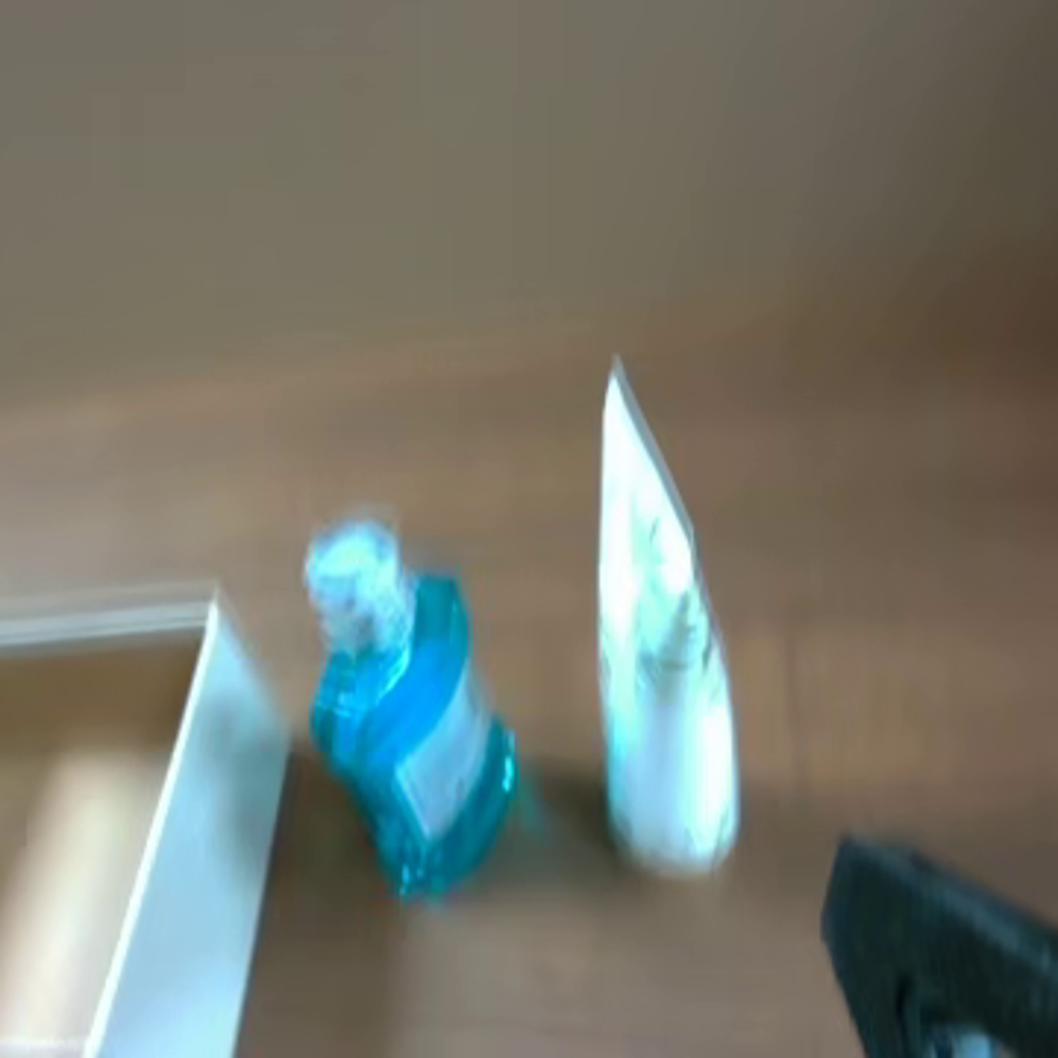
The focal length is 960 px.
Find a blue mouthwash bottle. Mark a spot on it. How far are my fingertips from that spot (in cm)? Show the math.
Where the fingertips would meet: pixel (392, 875), depth ~ 9.5 cm
Blue mouthwash bottle: pixel (412, 736), depth ~ 33.5 cm
Ahead = object depth - fingertip depth = 33.5 - 9.5 = 24.0 cm
Right of the fingertips ~ 0.7 cm
Down from the fingertips ~ 3.9 cm
Straight-line distance = sqrt(ahead**2 + right**2 + down**2) = sqrt(24.0**2 + 0.7**2 + 3.9**2) = 24.3 cm
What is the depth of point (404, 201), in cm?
62.5
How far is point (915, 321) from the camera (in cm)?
58.6
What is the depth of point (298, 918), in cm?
41.1
